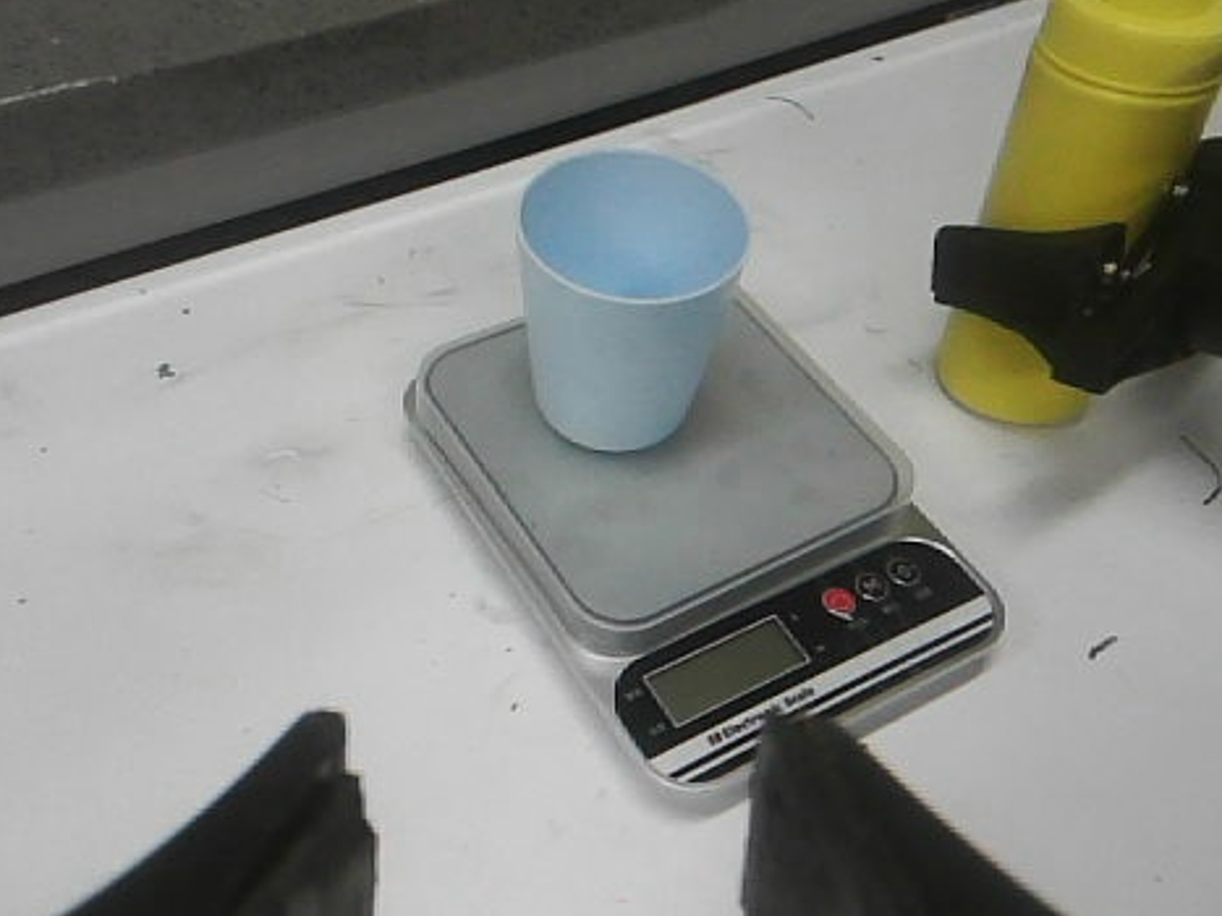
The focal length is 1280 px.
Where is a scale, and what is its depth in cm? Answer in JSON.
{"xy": [733, 574], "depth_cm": 42.7}
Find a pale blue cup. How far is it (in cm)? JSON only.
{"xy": [634, 239], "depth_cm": 44.0}
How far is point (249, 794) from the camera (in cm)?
9.8
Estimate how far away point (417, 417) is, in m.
0.477
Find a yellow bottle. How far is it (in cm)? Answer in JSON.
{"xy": [1129, 64], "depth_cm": 40.6}
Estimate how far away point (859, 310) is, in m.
0.572
